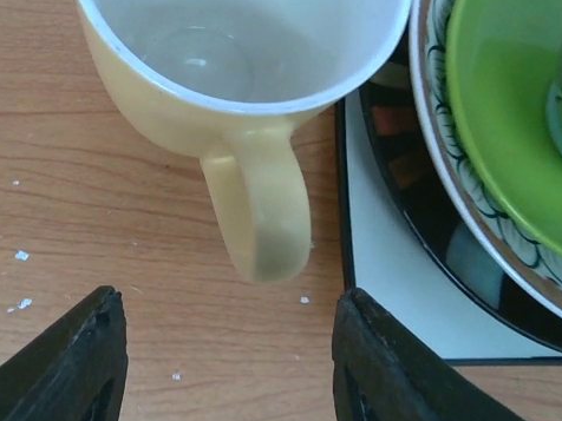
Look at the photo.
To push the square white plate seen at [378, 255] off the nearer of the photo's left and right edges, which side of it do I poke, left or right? Left.
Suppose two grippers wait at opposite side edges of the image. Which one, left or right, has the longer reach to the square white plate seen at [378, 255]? Left.
